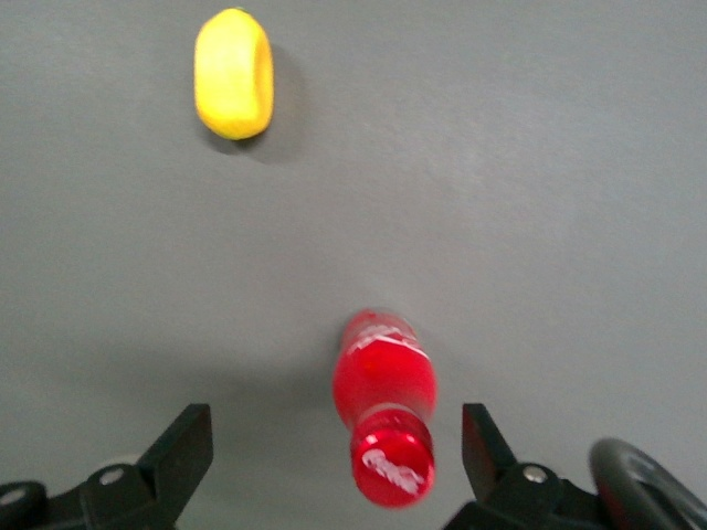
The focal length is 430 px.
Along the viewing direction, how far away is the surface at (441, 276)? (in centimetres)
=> It's about 31.6 cm away.
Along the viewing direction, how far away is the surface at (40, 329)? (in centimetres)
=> It's about 31.6 cm away.
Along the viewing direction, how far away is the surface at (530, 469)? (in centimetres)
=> It's about 9.5 cm away.
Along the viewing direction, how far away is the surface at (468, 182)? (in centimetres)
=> It's about 31.3 cm away.
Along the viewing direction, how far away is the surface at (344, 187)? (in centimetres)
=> It's about 31.2 cm away.
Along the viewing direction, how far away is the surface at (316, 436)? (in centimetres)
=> It's about 32.1 cm away.
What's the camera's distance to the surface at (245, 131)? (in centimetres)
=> Somewhere near 28.5 cm.
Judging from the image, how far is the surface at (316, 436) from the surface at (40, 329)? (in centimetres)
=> It comes to 22.2 cm.
